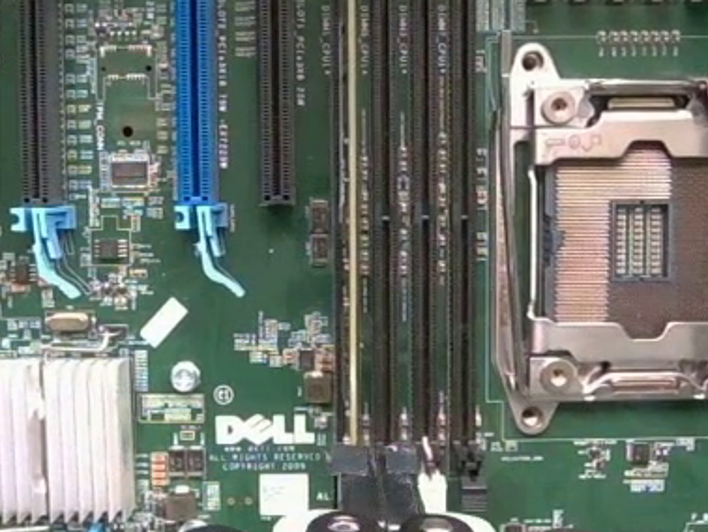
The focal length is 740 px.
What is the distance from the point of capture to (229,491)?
201mm

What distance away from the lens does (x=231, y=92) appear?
0.631 ft

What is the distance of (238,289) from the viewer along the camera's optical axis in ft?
0.59

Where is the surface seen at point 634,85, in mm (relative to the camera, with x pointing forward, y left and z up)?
(193, -73, 47)

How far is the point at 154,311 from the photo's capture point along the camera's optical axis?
19.6 cm

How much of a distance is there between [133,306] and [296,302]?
4.4 centimetres

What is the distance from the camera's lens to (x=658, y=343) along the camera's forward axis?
197 millimetres

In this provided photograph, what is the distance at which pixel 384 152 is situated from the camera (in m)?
0.19

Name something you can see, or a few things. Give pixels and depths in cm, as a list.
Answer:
- silver heatsink (42, 437): 19.0 cm
- CPU socket (639, 240): 19.7 cm
- ram (349, 156): 19.2 cm

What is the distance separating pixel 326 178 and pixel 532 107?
2.24 inches

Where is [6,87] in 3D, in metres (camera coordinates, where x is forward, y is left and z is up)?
(0.189, 0.092, 0.047)

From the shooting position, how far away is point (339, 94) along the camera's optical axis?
0.19 meters

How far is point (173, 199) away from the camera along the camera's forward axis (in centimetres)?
19.4

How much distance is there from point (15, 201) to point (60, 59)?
4.0cm

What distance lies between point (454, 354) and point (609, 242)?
1.99 inches
